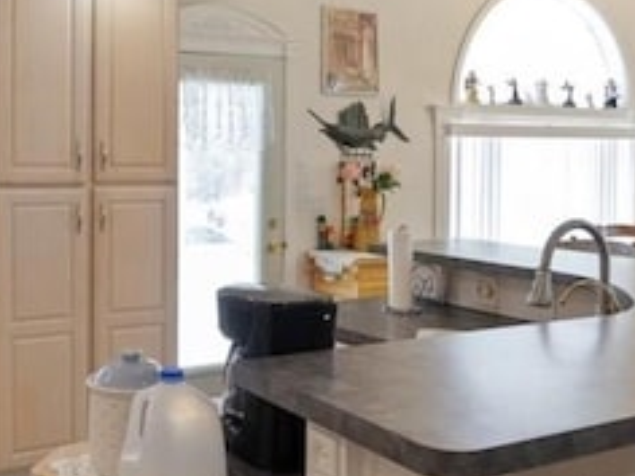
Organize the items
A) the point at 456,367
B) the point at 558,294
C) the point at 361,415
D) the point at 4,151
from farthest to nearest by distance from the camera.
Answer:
1. the point at 4,151
2. the point at 558,294
3. the point at 456,367
4. the point at 361,415

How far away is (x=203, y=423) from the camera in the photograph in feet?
4.51

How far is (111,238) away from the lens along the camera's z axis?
148 inches

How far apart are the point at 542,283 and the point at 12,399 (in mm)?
2385

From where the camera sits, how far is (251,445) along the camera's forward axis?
5.05 feet

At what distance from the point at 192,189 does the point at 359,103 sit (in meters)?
1.20

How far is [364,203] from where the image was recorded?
5082 millimetres

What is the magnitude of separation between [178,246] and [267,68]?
121 centimetres

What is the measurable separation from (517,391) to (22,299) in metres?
2.67

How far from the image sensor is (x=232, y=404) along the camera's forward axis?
160 cm

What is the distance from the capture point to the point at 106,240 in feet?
12.3

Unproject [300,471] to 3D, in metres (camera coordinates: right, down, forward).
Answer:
(-0.04, 0.41, 1.50)

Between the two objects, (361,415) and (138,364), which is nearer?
(361,415)

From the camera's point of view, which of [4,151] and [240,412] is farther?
[4,151]

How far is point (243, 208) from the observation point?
4763 mm

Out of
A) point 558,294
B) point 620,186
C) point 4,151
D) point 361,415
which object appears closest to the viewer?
point 361,415

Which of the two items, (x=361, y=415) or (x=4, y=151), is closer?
(x=361, y=415)

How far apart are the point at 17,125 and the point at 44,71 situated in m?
0.27

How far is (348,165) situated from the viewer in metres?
5.04

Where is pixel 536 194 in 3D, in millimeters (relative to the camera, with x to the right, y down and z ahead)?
(1508, -323, 6184)

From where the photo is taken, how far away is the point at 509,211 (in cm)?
603

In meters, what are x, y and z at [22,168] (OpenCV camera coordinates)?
(-1.30, -0.31, 3.46)

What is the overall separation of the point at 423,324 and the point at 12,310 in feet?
6.05
